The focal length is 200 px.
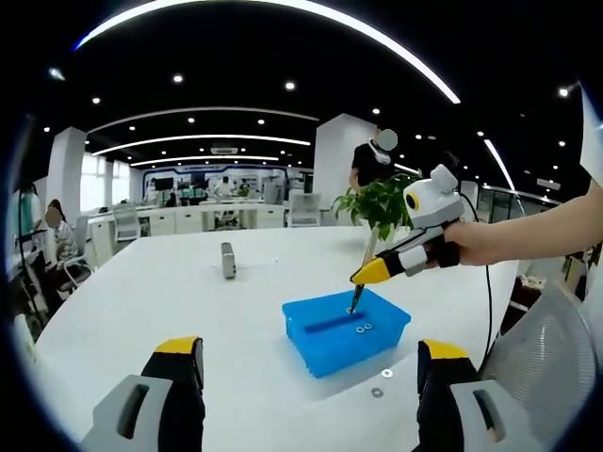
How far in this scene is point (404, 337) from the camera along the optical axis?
28.9 centimetres

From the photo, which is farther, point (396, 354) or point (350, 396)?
point (396, 354)

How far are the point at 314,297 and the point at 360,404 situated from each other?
0.270 metres

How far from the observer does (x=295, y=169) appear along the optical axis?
5.106 meters

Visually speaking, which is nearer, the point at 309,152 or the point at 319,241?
the point at 319,241

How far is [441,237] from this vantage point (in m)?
0.209

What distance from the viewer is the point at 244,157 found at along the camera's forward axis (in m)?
4.747

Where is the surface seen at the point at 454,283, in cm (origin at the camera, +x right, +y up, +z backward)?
(43.9, -11.8, -49.7)

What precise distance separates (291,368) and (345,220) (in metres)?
2.791

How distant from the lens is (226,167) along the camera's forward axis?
15.566ft

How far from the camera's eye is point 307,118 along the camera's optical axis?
343.4 centimetres

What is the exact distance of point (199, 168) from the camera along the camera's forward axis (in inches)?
178.67

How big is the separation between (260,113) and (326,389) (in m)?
4.405

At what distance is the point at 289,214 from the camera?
9.872 ft

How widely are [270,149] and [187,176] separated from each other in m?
2.493

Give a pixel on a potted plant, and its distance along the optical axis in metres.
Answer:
[377,201], 0.711 metres

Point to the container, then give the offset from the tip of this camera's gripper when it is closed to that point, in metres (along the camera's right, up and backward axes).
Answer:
(320, 347), offset (0.008, -0.092, -0.153)

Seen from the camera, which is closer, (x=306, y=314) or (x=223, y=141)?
(x=306, y=314)

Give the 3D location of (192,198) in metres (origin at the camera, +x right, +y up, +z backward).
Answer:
(-3.245, 1.287, -4.535)
